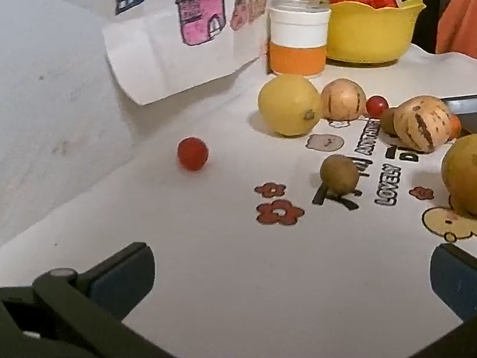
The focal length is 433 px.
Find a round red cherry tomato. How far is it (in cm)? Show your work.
Pixel: (192, 153)
Endpoints: (193, 136), (193, 172)
Apparent size = 172 − 136 = 36 px
Real size ≈ 2.7 cm
Distance = focal length × real size ÷ apparent size = 433 × 2.7 ÷ 36 = 32.5 cm
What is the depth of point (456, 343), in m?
0.065
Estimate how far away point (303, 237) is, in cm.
25.1
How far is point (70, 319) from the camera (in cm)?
7.2
